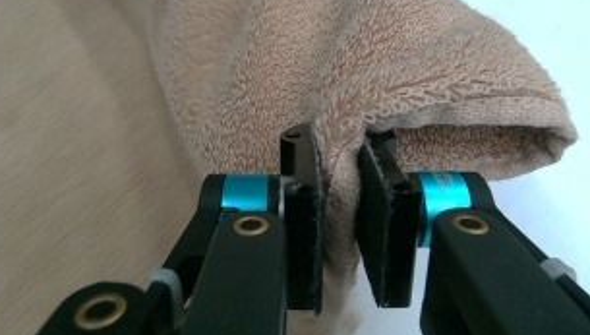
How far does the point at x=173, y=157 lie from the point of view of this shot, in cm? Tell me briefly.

The depth is 18.9 cm.

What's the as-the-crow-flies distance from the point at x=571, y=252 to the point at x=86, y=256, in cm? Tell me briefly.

Best guess: 19.3 cm.

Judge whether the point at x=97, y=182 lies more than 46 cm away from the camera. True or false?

False.

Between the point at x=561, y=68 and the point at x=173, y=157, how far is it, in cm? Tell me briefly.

Roughly 19.5 cm.

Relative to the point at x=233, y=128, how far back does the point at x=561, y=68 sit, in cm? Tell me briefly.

7.7 cm behind.

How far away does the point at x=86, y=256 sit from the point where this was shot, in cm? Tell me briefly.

The point at x=86, y=256 sits about 17.3 cm away.

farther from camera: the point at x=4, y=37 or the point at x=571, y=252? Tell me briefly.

The point at x=4, y=37 is deeper.

